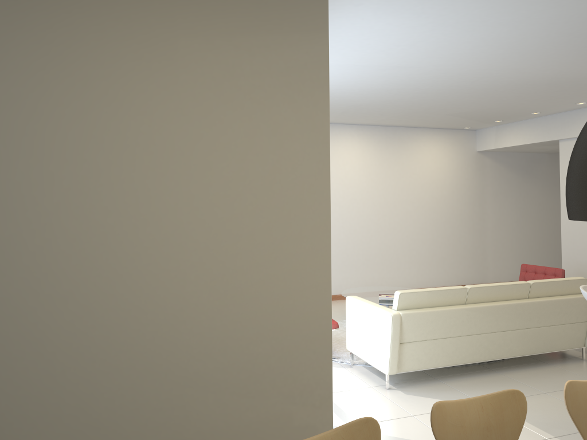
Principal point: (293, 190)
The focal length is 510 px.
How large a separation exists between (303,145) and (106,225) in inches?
42.4

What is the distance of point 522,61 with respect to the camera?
5.20 m

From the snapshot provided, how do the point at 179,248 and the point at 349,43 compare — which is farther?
the point at 349,43

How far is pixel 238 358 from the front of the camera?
260cm

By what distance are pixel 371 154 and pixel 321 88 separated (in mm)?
6775

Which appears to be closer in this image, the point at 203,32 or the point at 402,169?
the point at 203,32

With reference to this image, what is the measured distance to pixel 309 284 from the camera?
8.97 ft

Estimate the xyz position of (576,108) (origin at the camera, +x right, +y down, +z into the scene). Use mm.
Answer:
(4426, -1276, 7940)

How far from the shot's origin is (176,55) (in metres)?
2.53

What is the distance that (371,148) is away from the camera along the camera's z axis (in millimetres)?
9437

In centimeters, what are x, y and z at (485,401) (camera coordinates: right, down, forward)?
(87, 96, 231)

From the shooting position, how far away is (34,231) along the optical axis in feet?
7.54

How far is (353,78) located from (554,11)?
2.40m

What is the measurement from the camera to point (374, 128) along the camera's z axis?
9467mm

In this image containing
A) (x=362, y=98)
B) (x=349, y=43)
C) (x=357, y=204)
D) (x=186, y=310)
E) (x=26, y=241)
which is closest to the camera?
(x=26, y=241)

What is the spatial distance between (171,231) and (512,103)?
6497mm

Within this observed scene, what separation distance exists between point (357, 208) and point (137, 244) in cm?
713

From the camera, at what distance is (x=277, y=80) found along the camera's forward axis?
8.87 ft

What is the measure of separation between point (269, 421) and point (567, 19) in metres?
3.71

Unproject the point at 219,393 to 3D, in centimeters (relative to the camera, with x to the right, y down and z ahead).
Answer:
(-37, 103, 256)

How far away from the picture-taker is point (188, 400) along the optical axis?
2507 millimetres

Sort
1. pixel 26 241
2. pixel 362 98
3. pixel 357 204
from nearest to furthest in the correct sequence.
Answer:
pixel 26 241 → pixel 362 98 → pixel 357 204
